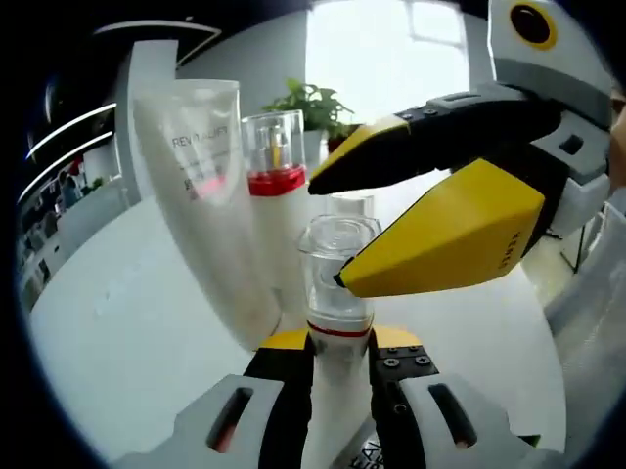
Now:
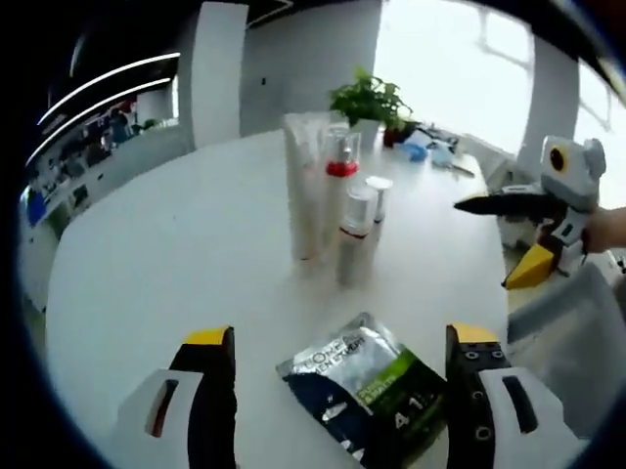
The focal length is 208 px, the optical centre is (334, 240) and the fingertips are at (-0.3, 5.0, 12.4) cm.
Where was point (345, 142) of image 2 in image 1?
[276, 128]
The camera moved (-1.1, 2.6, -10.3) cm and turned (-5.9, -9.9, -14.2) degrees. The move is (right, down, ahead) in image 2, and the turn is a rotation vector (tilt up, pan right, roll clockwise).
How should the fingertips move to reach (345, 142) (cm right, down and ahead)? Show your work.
Match in image 1: (276, 128)
Lens distortion: significant, but it mostly cancels in the depth
Without the rotation = (276, 128) rotated by (5.9, 9.9, 14.2) degrees = (343, 95)
Parallax in y = 95 − 142 = -47 px
Pixels from centre = 95 − 240 = -145 px
Depth = (focal length × move down − pixels from centre × move ahead) / parallax = (208 × 2.6 − (-145) × (-10.3)) / (-47) = (540.8 − 1493.5) / (-47) = -952.7 / (-47) = 20.3 cm
Right of the camera ≈ 1.2 cm
Down from the camera ≈ -10.5 cm
Offset = (right, down, depth) − fingertips = (1.2, -10.5, 20.3) − (-0.3, 5.0, 12.4) = (1.5, -15.5, 7.9) cm
Between the fingers? no
